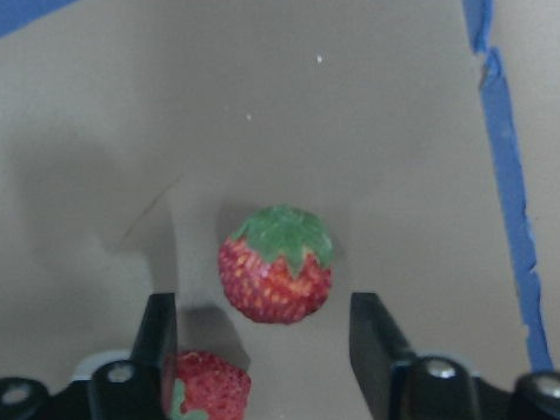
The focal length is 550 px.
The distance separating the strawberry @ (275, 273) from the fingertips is 1 in.
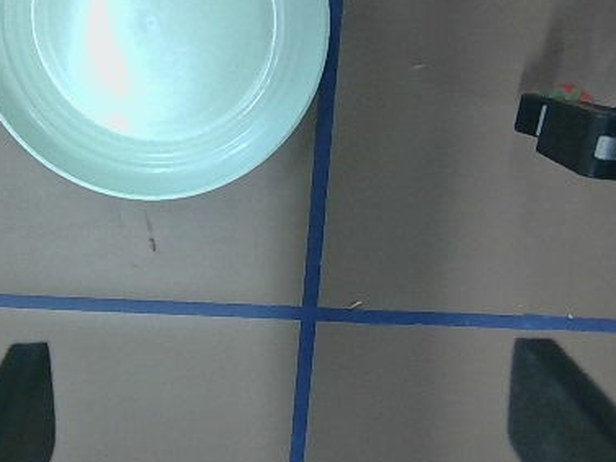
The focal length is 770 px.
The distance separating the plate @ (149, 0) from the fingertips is 12 in.
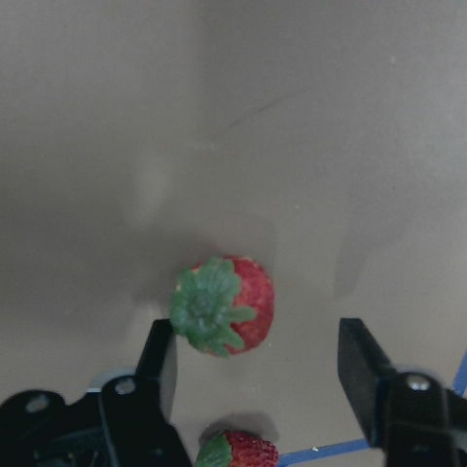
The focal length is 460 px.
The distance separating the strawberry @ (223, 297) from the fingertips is 2 in.
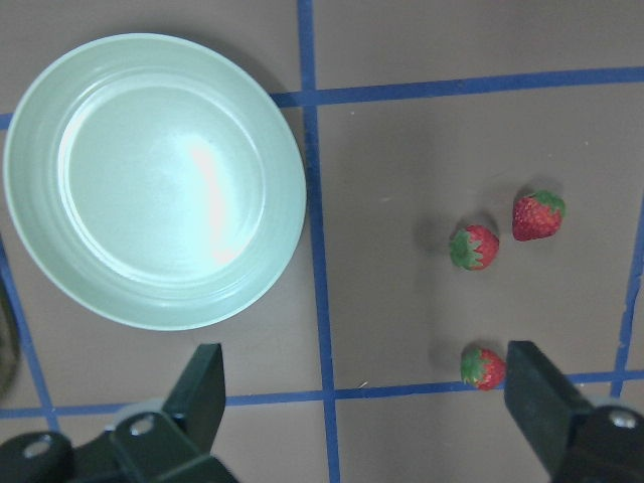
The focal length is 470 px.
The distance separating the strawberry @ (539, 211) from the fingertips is 8 in.
